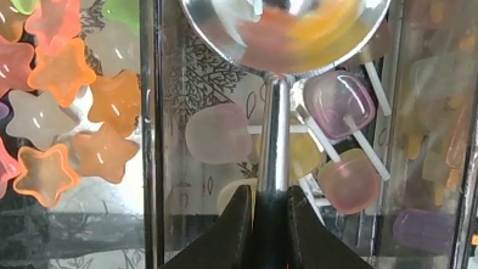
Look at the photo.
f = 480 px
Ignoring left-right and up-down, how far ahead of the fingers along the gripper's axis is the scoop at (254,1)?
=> 1.9 cm
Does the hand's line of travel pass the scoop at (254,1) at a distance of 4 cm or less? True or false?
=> false
